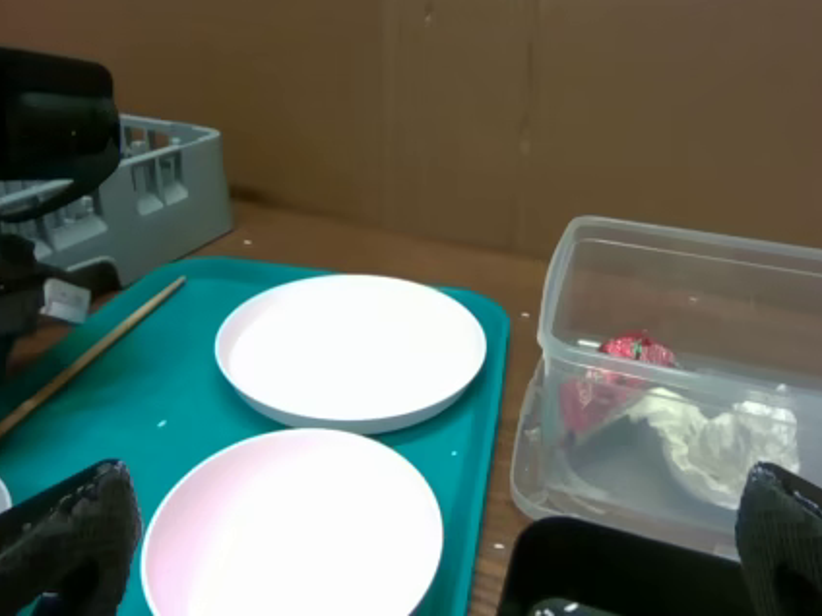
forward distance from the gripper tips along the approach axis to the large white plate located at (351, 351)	0.313 m
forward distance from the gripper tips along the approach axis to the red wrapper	0.178 m
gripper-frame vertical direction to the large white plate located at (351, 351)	down
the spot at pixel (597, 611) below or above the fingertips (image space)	below
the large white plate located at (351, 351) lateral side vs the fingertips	left
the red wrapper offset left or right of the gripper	right 0.077 m
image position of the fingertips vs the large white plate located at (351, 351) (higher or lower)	lower
